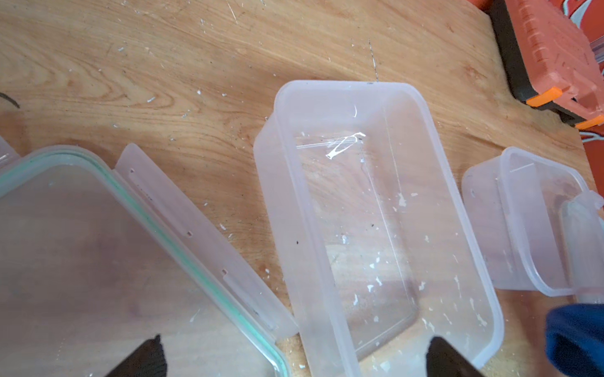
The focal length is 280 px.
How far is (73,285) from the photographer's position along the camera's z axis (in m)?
0.138

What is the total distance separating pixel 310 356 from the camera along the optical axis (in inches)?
7.11

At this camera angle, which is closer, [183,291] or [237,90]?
[183,291]

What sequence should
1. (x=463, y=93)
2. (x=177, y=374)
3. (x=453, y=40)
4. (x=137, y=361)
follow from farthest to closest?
1. (x=453, y=40)
2. (x=463, y=93)
3. (x=177, y=374)
4. (x=137, y=361)

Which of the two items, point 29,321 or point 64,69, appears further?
point 64,69

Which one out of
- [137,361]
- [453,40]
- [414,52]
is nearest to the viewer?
[137,361]

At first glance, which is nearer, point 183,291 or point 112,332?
point 112,332

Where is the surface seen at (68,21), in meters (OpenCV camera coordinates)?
(-0.146, -0.098, 0.171)

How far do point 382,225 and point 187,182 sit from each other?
0.559ft

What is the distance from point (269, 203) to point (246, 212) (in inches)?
0.68

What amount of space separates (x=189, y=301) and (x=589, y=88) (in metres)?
0.716

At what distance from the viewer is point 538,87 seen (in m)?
0.446

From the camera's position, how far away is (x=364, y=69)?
0.304 m

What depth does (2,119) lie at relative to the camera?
0.142 m

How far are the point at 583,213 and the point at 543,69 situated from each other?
0.215 meters

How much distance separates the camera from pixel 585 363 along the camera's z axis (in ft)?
0.859

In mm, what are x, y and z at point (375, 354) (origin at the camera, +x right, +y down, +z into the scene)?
(57, 121, 217)

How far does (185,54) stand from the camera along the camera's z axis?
0.672ft

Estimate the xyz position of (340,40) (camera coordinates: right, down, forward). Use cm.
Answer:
(4.0, -14.5, 29.7)

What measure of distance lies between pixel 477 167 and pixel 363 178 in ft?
0.544

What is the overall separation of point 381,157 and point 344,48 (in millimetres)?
117

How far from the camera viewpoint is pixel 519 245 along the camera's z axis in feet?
0.916

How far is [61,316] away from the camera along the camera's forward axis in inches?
5.24
